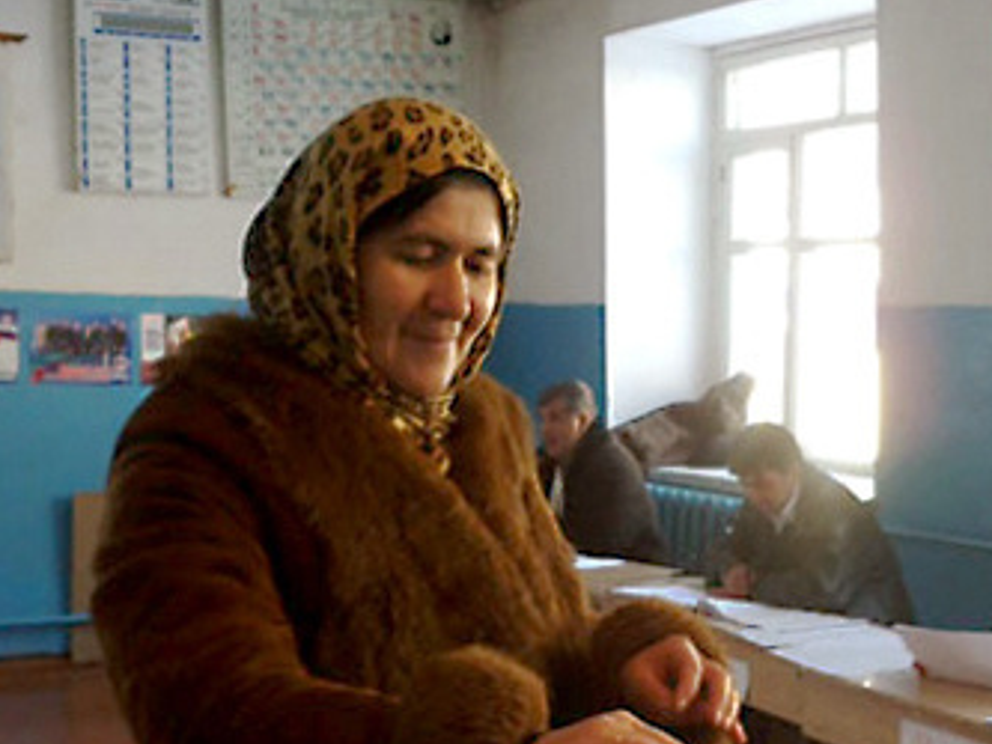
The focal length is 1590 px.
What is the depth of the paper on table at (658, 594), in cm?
422.9
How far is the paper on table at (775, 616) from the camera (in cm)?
384.0
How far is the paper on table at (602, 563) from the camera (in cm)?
480.1
